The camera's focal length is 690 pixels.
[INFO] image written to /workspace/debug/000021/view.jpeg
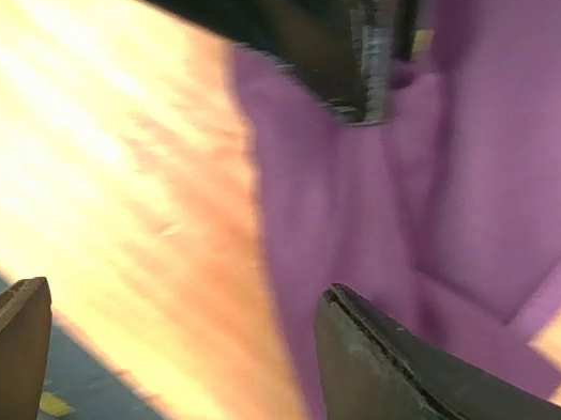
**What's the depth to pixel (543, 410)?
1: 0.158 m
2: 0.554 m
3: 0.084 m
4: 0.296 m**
3

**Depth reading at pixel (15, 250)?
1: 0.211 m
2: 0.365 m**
1

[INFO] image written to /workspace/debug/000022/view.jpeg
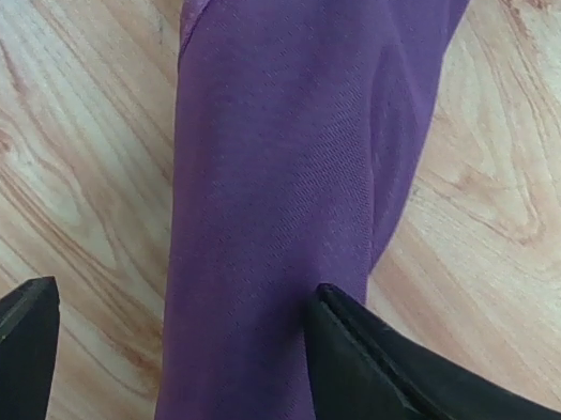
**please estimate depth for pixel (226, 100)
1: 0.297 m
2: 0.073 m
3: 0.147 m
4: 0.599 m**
3

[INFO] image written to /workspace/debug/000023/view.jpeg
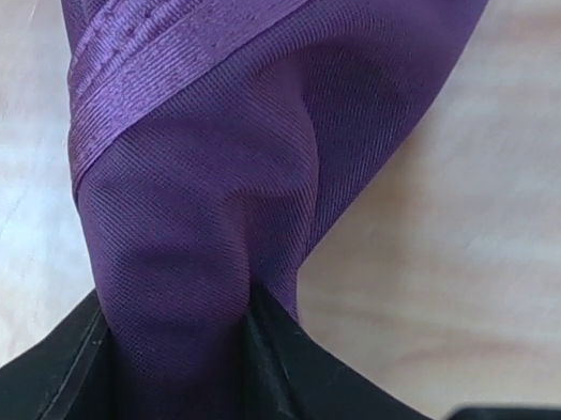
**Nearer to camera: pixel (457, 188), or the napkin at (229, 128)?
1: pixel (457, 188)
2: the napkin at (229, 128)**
2

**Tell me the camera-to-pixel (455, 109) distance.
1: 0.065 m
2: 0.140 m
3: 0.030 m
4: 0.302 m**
2

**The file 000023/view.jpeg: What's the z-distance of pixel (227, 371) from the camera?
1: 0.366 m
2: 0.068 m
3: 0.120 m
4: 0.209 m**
3

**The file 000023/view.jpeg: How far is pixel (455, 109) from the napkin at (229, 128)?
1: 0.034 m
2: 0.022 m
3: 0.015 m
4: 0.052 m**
4

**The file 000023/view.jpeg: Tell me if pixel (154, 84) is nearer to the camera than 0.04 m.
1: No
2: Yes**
1

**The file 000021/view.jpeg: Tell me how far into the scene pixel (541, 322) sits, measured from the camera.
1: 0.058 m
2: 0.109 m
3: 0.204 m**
3

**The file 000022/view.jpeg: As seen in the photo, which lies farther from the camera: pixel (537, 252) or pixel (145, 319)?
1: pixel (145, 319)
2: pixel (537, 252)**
2

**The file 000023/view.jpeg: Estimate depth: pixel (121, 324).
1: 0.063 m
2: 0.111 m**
2

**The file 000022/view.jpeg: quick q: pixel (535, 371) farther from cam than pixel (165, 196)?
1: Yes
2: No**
1

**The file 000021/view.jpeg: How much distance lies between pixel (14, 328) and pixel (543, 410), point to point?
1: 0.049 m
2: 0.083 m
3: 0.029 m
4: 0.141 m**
2

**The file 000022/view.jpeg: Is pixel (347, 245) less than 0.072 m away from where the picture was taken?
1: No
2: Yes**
1

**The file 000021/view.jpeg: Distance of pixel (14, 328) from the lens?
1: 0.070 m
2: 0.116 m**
2

